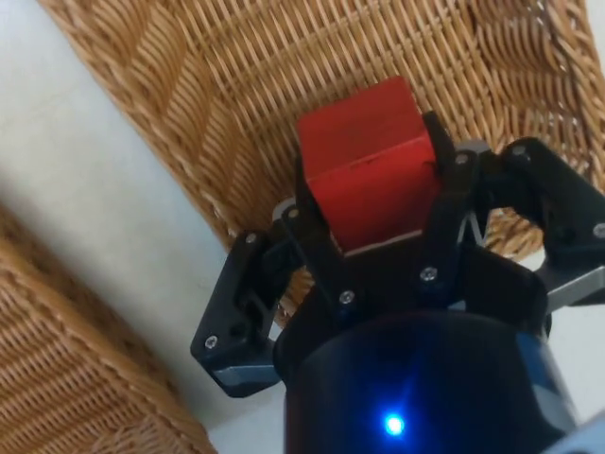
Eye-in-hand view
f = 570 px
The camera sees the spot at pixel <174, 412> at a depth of 0.347 meters.
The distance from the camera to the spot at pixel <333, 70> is 0.294 meters.
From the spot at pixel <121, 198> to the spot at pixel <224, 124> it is 0.086 meters.
